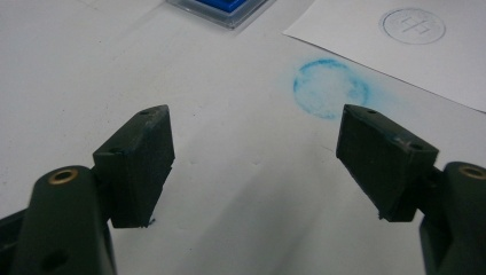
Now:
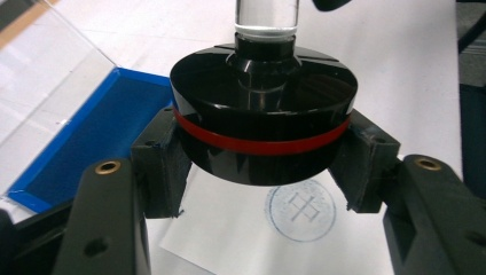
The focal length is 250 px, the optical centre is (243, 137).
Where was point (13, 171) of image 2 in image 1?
out of view
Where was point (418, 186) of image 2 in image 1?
on the gripper
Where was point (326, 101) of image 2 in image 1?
moved
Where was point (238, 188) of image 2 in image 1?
[356, 10]
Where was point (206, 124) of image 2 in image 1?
moved
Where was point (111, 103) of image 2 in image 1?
out of view
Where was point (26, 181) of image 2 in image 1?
out of view
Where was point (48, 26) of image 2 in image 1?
out of view
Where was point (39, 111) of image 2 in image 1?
out of view
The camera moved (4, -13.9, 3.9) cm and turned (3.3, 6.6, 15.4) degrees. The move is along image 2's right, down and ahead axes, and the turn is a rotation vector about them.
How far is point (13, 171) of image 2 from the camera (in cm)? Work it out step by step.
Same point in image 1: out of view, so can't triangulate
Estimated depth: about 21.0 cm
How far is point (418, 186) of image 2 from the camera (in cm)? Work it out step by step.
Same point in image 1: it moves with the camera, so can't triangulate
Estimated depth: about 5.2 cm
